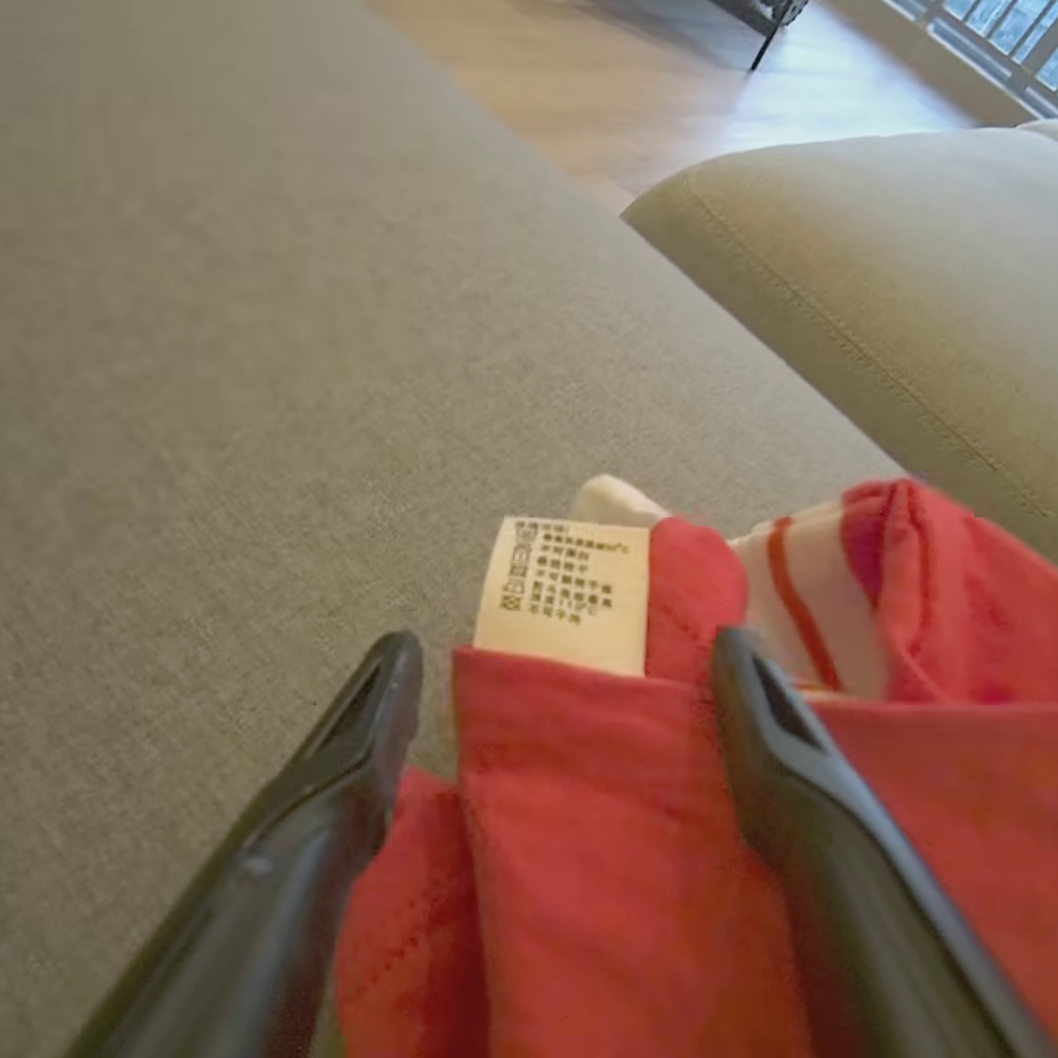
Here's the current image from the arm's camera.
To grasp the care label, the gripper must open about 1.0 inches.
